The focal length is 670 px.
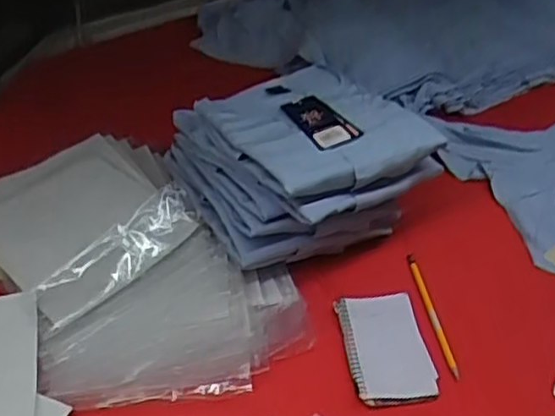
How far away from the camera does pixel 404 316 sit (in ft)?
2.563

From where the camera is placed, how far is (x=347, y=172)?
28.40 inches

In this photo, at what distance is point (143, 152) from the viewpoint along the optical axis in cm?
97.5

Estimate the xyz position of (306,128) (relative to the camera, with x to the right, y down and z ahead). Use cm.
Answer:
(3.4, -9.4, 79.7)

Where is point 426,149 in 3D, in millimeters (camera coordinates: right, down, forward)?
(169, -66, 765)

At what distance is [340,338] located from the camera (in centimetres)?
75.7

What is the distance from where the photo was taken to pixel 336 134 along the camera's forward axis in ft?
2.463

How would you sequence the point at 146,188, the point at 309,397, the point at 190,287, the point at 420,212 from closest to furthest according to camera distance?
the point at 309,397, the point at 190,287, the point at 420,212, the point at 146,188

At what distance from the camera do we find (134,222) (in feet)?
2.633

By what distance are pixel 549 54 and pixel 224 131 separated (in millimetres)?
681

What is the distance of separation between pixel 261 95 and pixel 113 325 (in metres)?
0.346

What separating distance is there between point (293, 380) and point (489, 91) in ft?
2.107

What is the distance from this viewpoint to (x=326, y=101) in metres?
0.828

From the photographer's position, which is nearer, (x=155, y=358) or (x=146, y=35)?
(x=155, y=358)

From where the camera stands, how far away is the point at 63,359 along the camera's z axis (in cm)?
71.7

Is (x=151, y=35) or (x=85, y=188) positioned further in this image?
(x=151, y=35)

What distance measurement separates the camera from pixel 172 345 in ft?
2.344

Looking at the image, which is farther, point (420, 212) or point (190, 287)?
point (420, 212)

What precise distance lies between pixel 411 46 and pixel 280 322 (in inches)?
23.31

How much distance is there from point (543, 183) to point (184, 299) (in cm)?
53.2

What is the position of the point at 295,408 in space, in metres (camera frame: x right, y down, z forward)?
(0.018, 0.196, 0.656)

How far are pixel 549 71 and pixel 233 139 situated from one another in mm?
653

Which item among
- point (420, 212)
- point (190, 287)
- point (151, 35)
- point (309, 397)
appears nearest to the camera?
point (309, 397)
